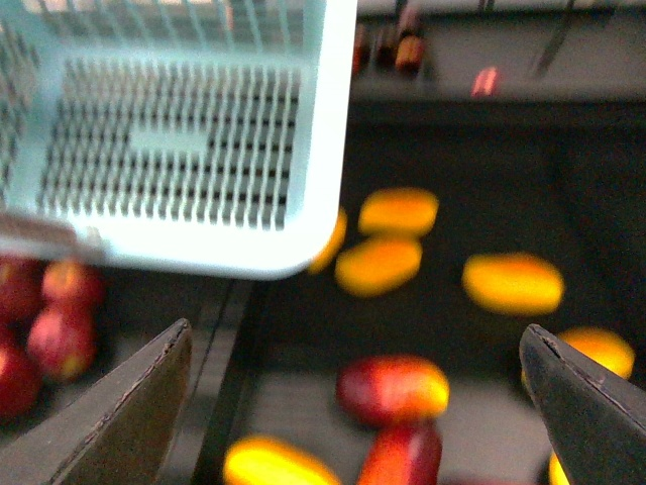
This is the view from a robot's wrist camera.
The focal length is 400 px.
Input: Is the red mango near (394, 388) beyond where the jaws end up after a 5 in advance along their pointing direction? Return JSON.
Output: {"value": true}
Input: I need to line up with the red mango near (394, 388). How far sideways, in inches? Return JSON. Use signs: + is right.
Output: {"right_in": 2.6}
